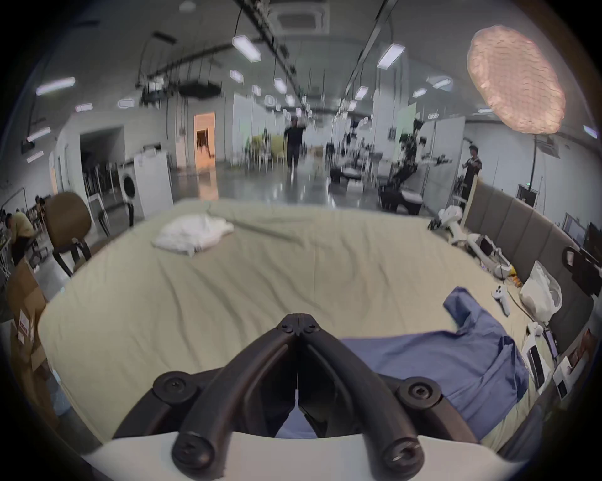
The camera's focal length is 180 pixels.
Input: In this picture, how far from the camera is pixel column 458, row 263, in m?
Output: approx. 0.541 m
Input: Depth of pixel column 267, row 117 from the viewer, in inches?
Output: approx. 221.9 in
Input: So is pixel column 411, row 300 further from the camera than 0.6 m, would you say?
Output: nope
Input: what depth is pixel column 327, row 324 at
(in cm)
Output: approx. 33.2 cm
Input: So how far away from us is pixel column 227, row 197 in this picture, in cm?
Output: approx. 278.3 cm
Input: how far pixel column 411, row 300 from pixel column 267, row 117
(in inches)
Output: approx. 288.6 in
